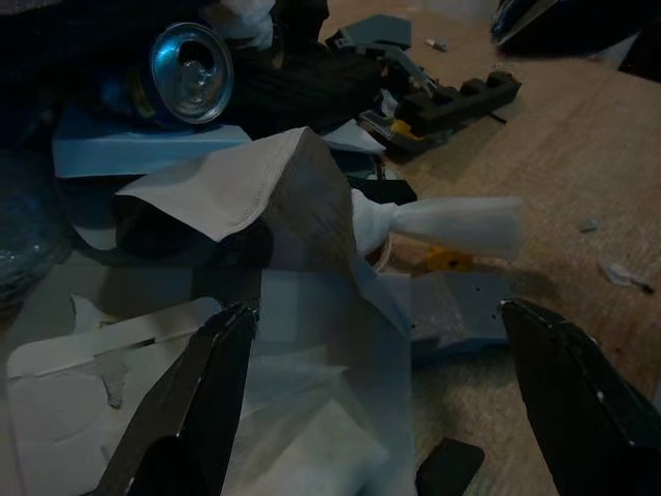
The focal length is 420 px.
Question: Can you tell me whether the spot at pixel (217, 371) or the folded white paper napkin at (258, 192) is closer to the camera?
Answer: the spot at pixel (217, 371)

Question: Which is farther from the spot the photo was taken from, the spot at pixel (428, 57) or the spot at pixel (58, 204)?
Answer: the spot at pixel (428, 57)

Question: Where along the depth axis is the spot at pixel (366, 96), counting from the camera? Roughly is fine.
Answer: 38 centimetres

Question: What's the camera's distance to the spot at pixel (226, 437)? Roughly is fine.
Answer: 8 centimetres

